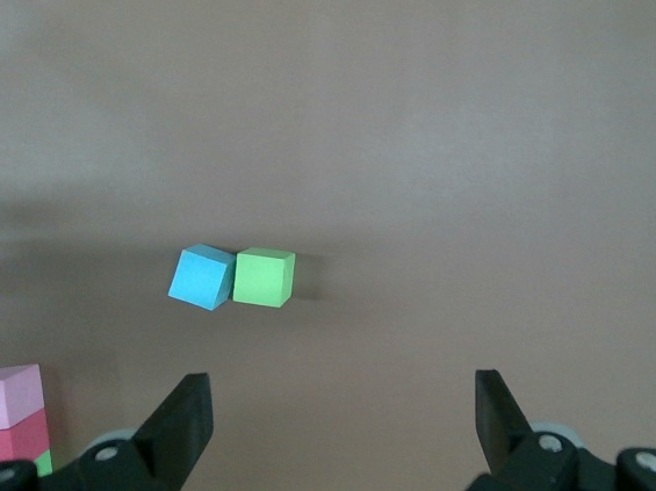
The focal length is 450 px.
(1) can u tell if the light blue cube located at 204,271 is left or right of gripper
Solution: Relative to my fingers, the light blue cube located at 204,271 is on my left.
(2) Q: how far are the fingertips from the green block located at 264,273? [cm]
Solution: The gap from the gripper tips to the green block located at 264,273 is around 40.3 centimetres.
(3) How far ahead along the tool axis is the light blue cube located at 204,271 from the TCP? [cm]
Solution: The forward distance from the fingertips along the gripper's axis to the light blue cube located at 204,271 is 38.5 centimetres.
